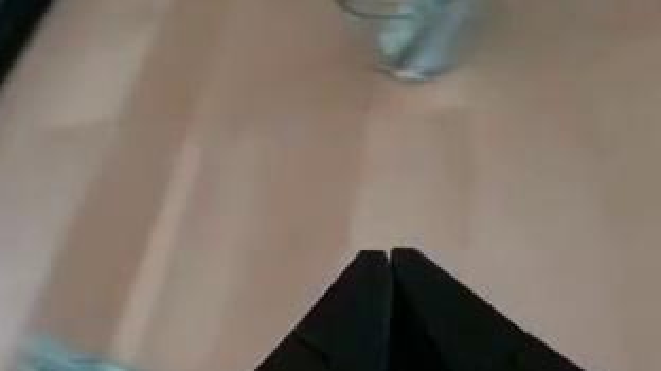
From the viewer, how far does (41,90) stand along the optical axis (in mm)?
404

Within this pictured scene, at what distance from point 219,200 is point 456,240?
0.108m

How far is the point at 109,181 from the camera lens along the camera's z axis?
1.098 feet

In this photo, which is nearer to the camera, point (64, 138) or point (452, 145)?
point (452, 145)

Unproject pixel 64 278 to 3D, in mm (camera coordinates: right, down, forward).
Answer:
(-117, 41, 300)

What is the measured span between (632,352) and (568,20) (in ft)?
0.548

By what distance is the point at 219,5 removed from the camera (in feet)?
1.346

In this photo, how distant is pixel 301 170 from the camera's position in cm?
30.4

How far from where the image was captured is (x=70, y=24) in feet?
1.460

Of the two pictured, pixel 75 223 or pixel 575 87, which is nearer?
pixel 575 87

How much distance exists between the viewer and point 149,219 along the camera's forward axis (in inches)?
12.19

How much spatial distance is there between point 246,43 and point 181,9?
0.067 meters

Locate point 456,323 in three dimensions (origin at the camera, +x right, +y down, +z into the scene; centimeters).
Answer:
(1.4, 1.6, 7.9)

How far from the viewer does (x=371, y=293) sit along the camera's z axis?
0.286ft

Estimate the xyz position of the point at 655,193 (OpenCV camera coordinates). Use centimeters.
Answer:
(11.7, 0.3, 24.8)

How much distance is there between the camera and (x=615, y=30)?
0.306 metres

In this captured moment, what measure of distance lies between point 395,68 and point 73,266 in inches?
6.75

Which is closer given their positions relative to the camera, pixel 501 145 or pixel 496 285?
pixel 496 285

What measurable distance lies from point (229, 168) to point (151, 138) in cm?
5.5

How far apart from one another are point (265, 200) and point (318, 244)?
0.037 meters

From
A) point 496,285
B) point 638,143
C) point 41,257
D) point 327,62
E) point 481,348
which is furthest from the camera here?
point 327,62

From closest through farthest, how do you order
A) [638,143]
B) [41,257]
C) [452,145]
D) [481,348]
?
[481,348], [638,143], [452,145], [41,257]

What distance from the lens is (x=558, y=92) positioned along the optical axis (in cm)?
29.2
